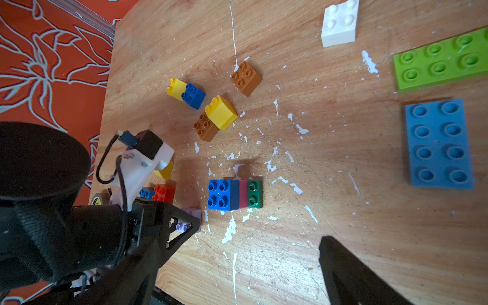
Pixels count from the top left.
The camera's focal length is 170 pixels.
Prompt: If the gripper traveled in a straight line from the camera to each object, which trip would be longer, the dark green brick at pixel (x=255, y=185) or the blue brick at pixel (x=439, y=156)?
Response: The dark green brick.

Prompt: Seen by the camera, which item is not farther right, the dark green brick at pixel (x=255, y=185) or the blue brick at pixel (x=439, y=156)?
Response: The dark green brick.

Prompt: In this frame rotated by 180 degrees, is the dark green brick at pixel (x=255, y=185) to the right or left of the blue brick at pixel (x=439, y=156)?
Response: Right.

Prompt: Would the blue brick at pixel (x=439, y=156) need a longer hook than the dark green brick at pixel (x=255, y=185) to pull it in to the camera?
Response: No.

